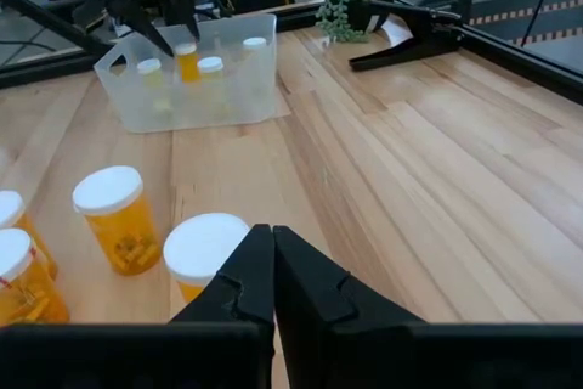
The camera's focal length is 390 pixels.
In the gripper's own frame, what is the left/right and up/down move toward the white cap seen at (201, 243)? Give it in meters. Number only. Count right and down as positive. [-0.029, 0.048]
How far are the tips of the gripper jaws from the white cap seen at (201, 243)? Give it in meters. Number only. 0.095
